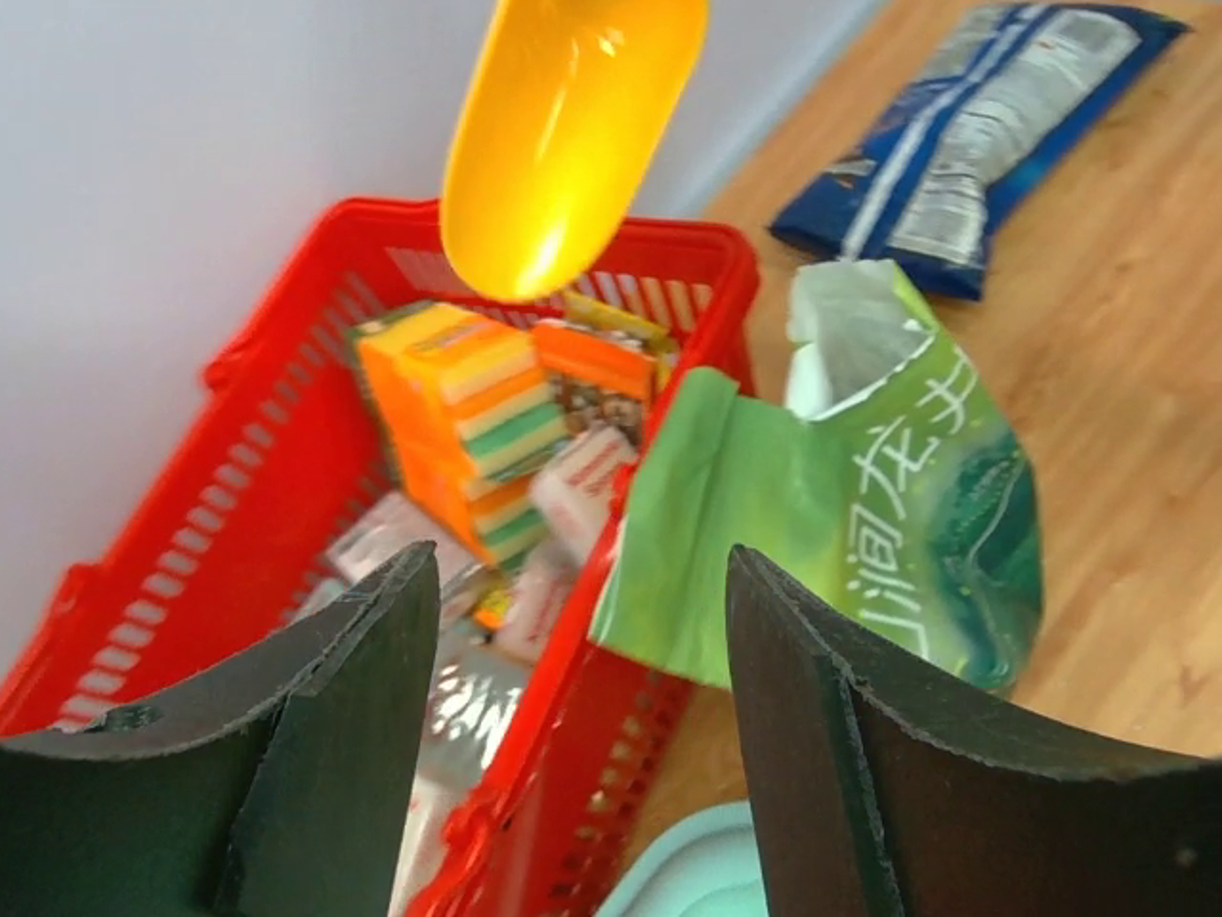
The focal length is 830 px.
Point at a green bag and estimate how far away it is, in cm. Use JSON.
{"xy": [867, 482], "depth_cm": 37.9}
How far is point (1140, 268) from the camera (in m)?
0.571
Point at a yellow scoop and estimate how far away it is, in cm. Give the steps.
Location: (587, 62)
Endpoints: (466, 103), (646, 165)
Span in pixels = √((646 - 466)² + (165 - 103)²) = 190 px
Real span ≈ 5.6 cm
Depth = focal length × real span / span in pixels = 830 × 5.6 / 190 = 24.5 cm
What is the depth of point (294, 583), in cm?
58.5
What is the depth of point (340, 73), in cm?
52.9
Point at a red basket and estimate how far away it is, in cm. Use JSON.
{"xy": [210, 568], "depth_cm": 53.0}
